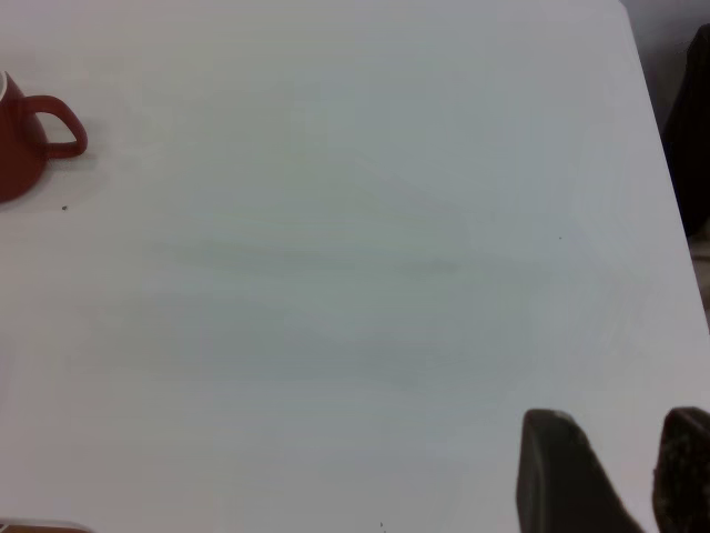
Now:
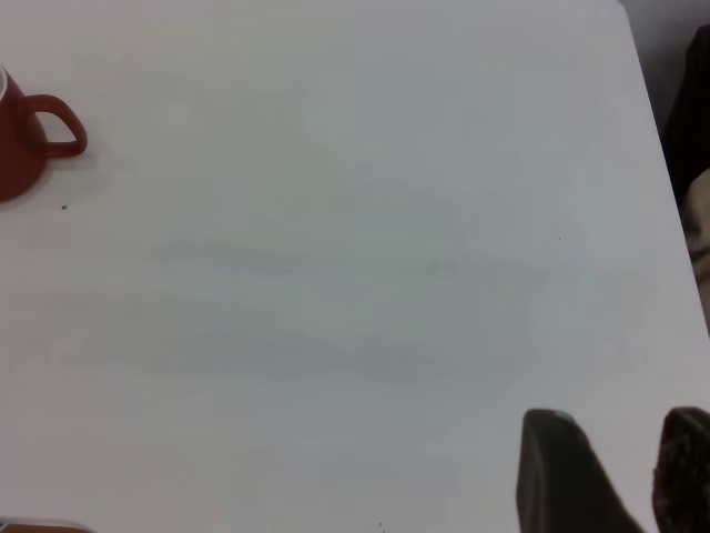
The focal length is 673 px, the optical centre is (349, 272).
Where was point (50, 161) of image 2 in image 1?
[50, 162]
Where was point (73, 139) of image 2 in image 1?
[73, 139]
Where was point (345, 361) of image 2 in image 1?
[345, 361]
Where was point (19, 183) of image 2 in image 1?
[19, 184]
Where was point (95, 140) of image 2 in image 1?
[95, 141]
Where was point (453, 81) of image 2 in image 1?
[453, 81]
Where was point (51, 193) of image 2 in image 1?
[51, 194]
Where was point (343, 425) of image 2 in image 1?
[343, 426]
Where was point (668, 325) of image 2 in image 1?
[669, 326]
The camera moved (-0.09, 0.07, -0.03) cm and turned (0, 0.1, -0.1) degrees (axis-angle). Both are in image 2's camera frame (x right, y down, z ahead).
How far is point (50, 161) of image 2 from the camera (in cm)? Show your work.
Same point in image 1: (50, 162)
Lens distortion: small
Without the rotation = (50, 162) rotated by (0, -0.1, 0.1) degrees = (49, 161)
Disparity in x = 49 - 50 = -1 px, too small to triangulate
Depth ~ 56.2 cm
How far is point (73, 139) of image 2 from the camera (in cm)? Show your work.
Same point in image 1: (73, 139)
Lens distortion: small
Without the rotation = (73, 139) rotated by (0, -0.1, 0.1) degrees = (72, 138)
Disparity in x = 72 - 73 = -1 px, too small to triangulate
Depth ~ 56.4 cm
